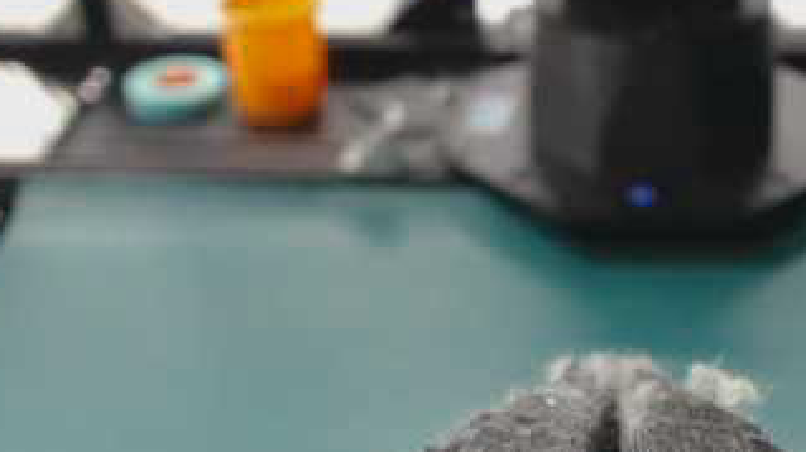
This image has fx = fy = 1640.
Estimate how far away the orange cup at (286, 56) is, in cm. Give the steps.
Actual size ~ 5.8 cm
Endpoints: (226, 60), (327, 55)
Apparent size = sqrt((327 - 226)**2 + (60 - 55)**2) = 101 px
Distance from the camera = focal length * actual size / apparent size = 1640 * 5.8 / 101 = 94.2 cm
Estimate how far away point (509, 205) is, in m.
0.871
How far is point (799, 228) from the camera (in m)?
0.855
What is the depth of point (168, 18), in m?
1.128
